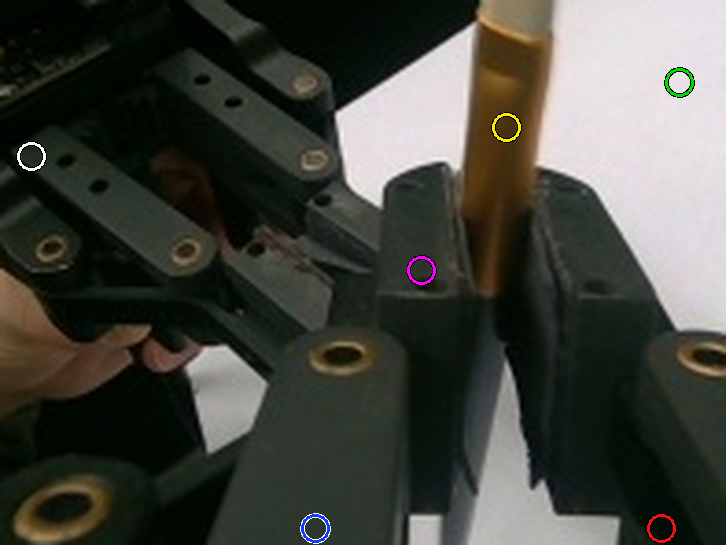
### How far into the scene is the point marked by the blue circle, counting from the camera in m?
roughly 0.054 m

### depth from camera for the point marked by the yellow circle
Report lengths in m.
roughly 0.086 m

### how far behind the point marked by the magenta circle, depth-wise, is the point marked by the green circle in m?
roughly 0.252 m

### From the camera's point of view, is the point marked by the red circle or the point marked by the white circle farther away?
the point marked by the white circle

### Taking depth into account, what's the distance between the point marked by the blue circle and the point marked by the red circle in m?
roughly 0.034 m

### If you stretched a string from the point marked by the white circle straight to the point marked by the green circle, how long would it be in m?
roughly 0.277 m

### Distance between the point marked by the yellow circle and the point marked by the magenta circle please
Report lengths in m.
roughly 0.019 m

